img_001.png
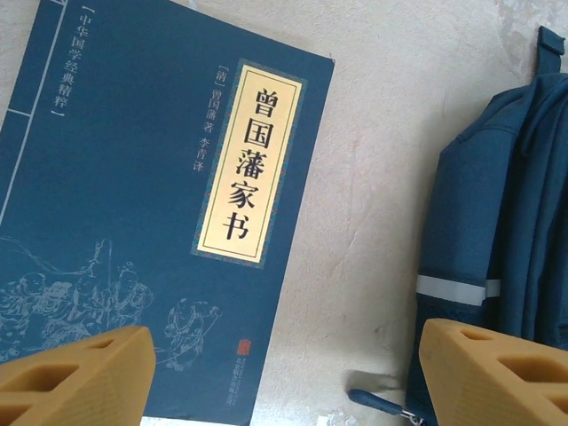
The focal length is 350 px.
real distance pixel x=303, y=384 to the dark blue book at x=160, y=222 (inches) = 4.7
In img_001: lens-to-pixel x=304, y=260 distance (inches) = 7.6
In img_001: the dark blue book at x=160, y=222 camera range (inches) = 6.1
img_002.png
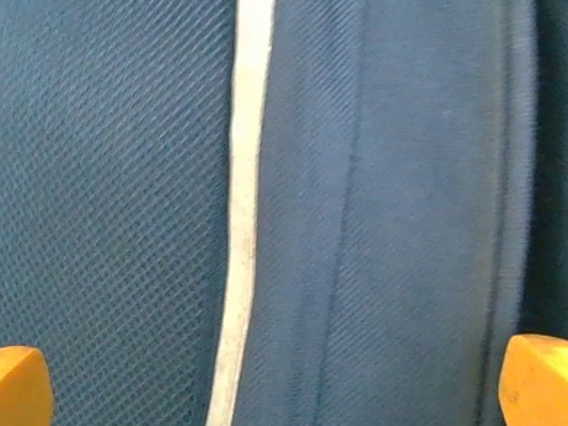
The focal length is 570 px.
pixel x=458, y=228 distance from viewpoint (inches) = 4.1
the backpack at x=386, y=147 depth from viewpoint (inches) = 4.2
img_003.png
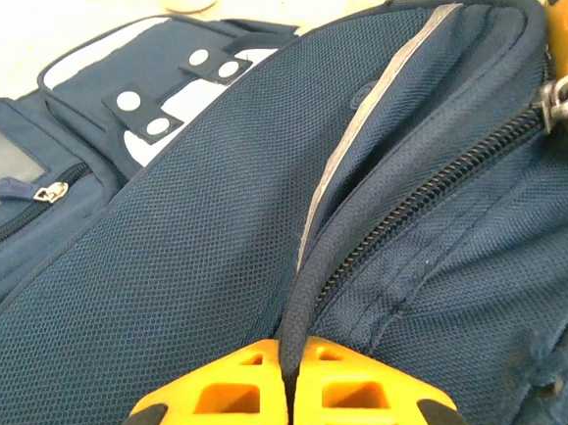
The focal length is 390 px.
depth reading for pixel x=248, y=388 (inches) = 2.8
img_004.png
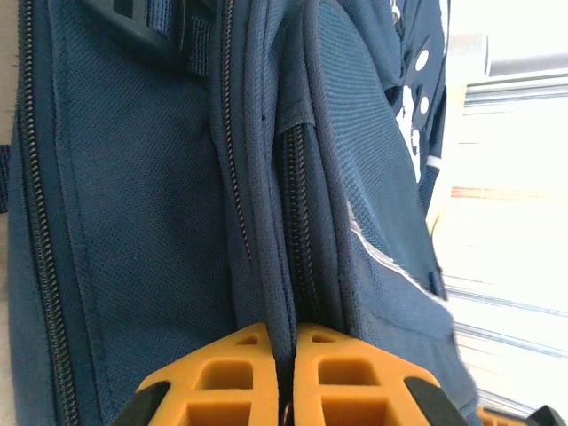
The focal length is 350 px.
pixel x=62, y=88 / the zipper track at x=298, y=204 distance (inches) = 2.7
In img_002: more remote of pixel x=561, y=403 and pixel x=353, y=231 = pixel x=353, y=231
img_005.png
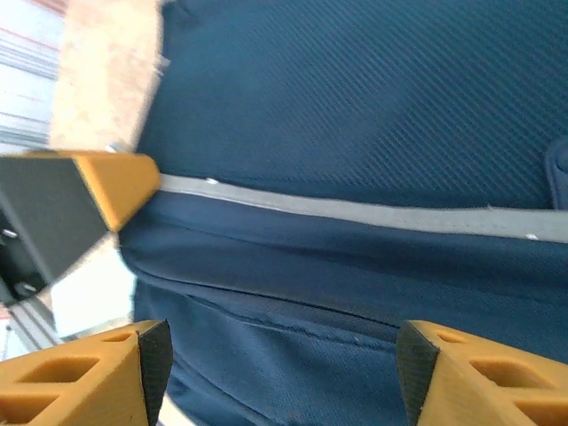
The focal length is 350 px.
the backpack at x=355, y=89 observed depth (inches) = 5.8
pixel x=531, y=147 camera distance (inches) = 4.4
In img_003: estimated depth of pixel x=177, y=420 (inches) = 2.3
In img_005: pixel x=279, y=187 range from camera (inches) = 6.5
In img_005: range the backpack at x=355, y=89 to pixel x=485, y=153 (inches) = 2.3
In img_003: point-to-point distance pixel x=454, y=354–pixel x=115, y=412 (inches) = 3.6
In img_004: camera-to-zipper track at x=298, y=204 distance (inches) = 3.2
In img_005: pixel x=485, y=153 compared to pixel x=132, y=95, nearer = pixel x=485, y=153
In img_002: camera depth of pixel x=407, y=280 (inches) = 4.2
